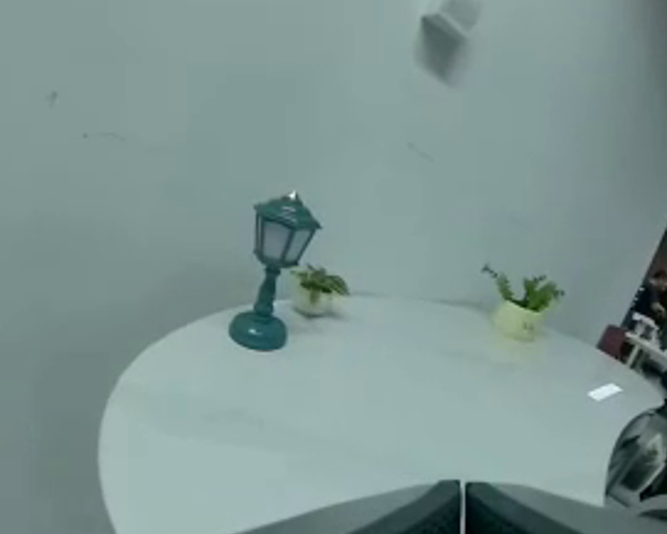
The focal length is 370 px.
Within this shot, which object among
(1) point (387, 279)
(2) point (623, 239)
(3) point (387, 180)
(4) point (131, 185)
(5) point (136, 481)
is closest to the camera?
(5) point (136, 481)

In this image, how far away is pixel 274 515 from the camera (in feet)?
0.850

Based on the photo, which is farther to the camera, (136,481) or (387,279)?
(387,279)

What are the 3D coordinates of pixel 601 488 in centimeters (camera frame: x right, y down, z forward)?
(31.6, 28.1, 32.9)

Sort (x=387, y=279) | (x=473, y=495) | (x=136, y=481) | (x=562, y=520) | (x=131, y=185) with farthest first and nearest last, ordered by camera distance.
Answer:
(x=387, y=279), (x=131, y=185), (x=136, y=481), (x=473, y=495), (x=562, y=520)

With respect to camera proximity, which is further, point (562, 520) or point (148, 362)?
point (148, 362)

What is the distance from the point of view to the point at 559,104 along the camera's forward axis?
860 millimetres

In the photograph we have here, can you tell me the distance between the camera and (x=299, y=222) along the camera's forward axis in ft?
1.502

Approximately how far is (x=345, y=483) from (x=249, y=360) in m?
0.207

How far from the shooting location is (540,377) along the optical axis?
2.047ft

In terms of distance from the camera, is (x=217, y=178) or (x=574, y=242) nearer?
(x=217, y=178)

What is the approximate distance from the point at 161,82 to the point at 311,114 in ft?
0.776

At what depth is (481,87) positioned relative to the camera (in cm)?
74.0

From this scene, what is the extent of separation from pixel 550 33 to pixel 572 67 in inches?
5.63

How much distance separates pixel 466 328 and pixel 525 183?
1.501ft

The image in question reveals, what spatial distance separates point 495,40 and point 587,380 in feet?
2.647

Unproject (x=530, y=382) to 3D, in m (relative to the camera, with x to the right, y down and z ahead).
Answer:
(0.354, 0.216, 0.594)

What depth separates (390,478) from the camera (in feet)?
1.042

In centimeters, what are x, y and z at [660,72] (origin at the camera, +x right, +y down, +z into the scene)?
(122.2, -84.2, 101.6)

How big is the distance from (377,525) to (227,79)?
615 mm

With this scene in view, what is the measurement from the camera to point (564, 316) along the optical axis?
1.317 meters

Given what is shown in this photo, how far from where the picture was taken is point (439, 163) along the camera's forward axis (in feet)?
2.541

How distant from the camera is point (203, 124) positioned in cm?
56.9
